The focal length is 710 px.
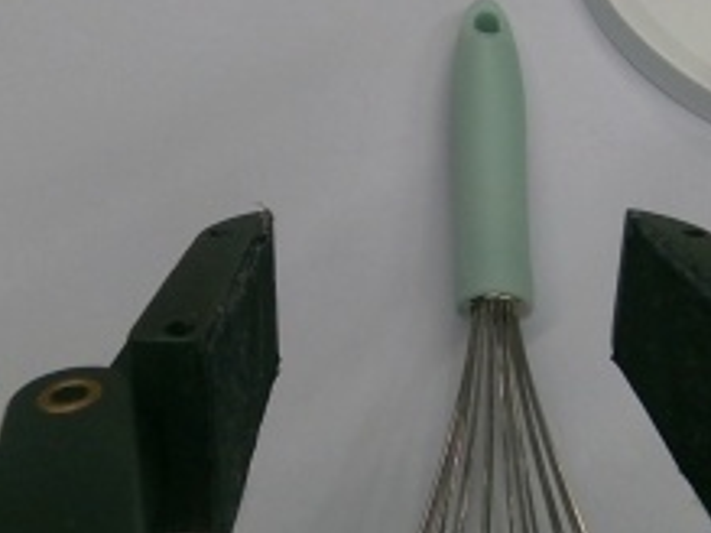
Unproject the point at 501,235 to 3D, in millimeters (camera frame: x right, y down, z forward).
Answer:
(41, -9, 194)

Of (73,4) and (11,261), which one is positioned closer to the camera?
(11,261)

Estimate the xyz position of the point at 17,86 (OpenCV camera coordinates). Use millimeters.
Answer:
(-123, -66, 255)

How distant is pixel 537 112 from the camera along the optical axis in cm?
24.1

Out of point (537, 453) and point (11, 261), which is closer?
point (537, 453)

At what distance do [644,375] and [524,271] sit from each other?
0.319 feet

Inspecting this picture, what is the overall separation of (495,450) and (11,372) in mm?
140

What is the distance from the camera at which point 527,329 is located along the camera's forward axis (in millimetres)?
208

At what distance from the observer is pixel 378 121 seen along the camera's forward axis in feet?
0.794

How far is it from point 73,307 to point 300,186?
79 mm

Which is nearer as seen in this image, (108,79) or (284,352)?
(284,352)

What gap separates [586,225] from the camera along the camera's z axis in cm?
22.2

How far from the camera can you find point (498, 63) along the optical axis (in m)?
0.225

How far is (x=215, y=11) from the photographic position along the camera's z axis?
0.268 meters

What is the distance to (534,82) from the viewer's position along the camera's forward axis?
247mm

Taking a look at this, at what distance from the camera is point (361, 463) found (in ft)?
0.637

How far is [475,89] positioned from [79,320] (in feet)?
0.463

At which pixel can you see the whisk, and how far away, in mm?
[491,160], 207 mm
